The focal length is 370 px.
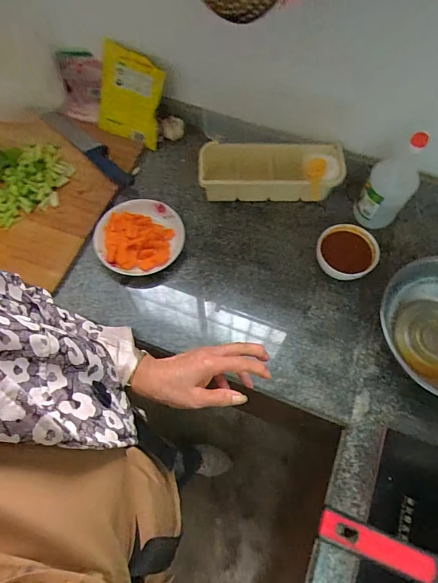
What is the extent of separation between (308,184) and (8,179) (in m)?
0.61

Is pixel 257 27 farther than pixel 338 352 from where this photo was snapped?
No

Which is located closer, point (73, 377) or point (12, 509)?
point (12, 509)

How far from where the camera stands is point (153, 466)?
1.547ft

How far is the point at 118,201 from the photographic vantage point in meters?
0.76

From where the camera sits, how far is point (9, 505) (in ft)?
0.68

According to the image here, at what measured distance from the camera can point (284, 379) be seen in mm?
650

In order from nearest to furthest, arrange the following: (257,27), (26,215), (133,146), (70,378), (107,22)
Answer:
(70,378)
(257,27)
(107,22)
(26,215)
(133,146)

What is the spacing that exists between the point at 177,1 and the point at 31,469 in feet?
1.82

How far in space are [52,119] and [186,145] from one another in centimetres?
31.6

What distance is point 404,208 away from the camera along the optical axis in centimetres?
77.3

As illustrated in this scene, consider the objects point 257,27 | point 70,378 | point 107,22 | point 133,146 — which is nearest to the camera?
point 70,378

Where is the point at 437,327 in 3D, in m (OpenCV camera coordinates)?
(0.408, 0.068, 0.682)

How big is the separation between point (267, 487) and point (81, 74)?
128.9cm

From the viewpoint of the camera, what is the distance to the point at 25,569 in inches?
8.09

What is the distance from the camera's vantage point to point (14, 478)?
0.705 ft

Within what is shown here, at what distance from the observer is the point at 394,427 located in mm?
624

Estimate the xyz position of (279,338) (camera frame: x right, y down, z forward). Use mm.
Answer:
(113, 87, 680)

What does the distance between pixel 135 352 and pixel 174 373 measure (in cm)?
5.5

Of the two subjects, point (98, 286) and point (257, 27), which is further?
point (98, 286)

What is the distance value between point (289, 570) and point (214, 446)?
1.372 feet

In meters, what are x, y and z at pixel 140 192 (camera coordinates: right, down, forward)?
(-0.168, -0.212, 0.779)

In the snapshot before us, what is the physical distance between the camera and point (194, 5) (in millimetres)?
469
